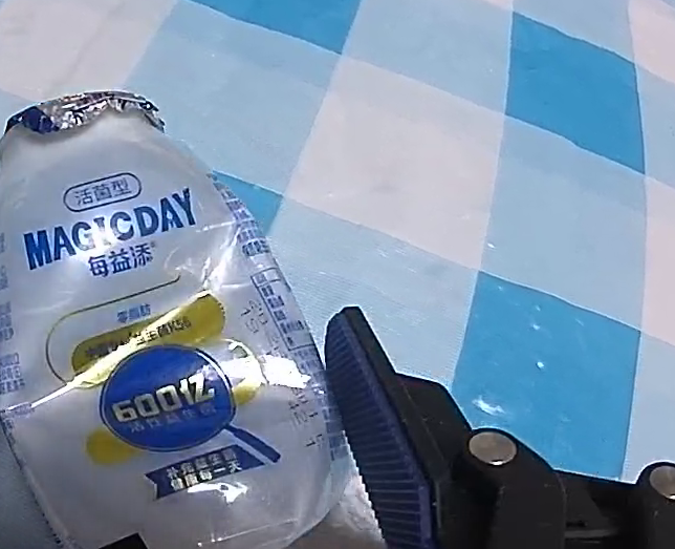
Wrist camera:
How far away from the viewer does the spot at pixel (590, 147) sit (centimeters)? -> The spot at pixel (590, 147) sits about 20.2 cm away.
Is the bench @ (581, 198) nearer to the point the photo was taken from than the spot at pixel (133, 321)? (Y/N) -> N.
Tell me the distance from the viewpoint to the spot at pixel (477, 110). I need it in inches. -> Looks like 7.8 in.
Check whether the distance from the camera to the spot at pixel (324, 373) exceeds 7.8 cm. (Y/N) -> Y.
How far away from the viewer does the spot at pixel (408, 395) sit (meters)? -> Looks like 0.095 m.
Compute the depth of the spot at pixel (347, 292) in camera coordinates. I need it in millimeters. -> It's about 161 mm away.
